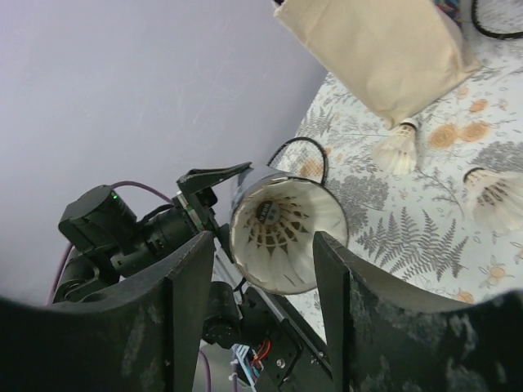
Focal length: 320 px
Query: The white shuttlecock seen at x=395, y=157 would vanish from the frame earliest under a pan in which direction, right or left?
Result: Left
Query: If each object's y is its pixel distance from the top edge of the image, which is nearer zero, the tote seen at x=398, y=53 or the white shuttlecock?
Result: The tote
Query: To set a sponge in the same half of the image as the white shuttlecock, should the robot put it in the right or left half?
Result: Right
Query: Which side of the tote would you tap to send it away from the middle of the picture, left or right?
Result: Left
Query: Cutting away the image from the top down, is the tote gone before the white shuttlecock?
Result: Yes
